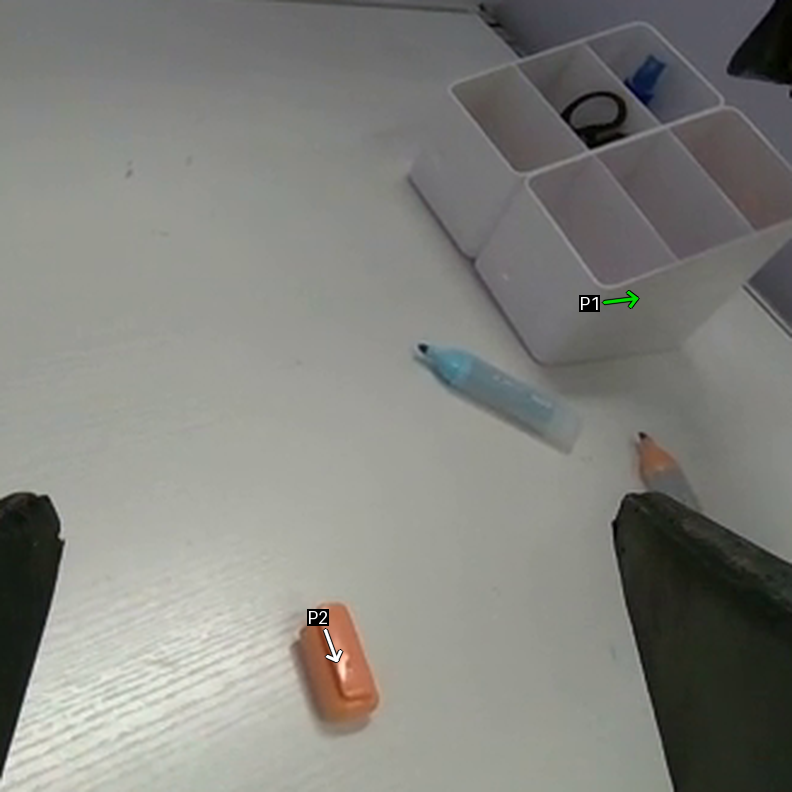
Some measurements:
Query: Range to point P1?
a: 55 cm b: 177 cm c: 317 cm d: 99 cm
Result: a: 55 cm
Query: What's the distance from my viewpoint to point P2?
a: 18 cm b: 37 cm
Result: b: 37 cm
